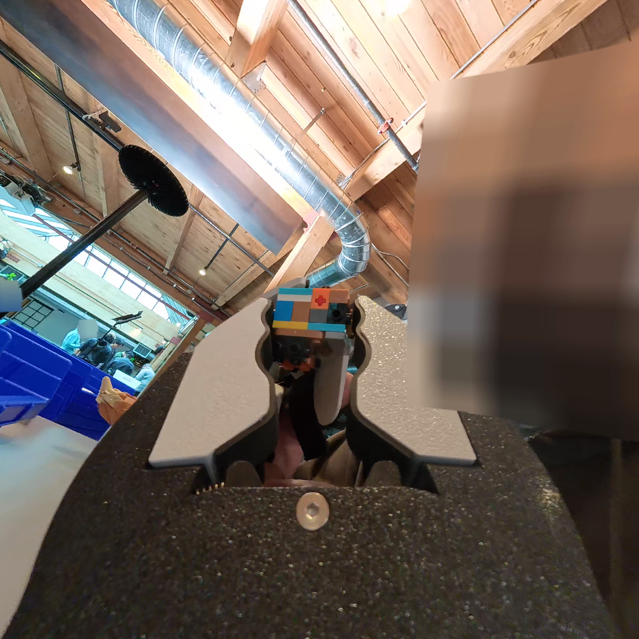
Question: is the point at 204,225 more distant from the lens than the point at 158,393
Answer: Yes.

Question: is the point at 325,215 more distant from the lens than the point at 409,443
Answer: Yes.

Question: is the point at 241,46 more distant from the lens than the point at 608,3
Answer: Yes.

